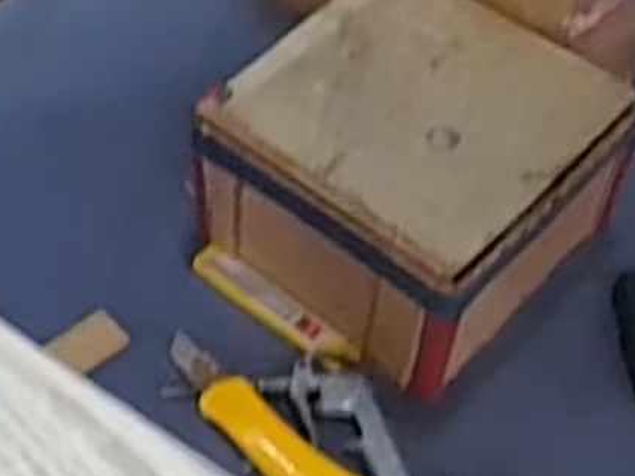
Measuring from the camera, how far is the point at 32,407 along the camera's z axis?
0.225 metres

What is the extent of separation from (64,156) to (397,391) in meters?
0.314

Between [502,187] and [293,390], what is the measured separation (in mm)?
188

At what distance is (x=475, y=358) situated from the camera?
0.836 metres

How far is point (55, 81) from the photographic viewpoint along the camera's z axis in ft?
3.200

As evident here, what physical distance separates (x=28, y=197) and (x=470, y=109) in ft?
1.085

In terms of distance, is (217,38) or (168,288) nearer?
(168,288)

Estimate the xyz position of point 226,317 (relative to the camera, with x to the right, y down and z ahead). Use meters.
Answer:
(-0.063, 0.054, 0.835)

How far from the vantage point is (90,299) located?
842 mm

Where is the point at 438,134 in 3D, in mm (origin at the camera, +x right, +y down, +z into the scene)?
(78, -67, 796)

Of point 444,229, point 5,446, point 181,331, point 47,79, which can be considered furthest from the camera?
point 47,79

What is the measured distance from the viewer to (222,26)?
3.343 ft

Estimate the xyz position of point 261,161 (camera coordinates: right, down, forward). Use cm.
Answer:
(-3.6, -4.9, 77.5)

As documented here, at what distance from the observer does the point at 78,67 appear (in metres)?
0.986

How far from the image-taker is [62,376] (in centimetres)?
23.0

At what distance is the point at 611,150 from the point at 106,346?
359 mm

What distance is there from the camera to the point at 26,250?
2.833 ft

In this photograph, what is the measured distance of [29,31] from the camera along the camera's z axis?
40.34 inches

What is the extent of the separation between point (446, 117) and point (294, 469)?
24.8cm

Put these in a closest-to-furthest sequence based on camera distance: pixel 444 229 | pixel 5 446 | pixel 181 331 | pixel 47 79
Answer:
pixel 5 446
pixel 444 229
pixel 181 331
pixel 47 79

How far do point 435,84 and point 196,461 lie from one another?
62.7 cm

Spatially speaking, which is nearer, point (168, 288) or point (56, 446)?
point (56, 446)

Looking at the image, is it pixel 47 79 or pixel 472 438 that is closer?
pixel 472 438
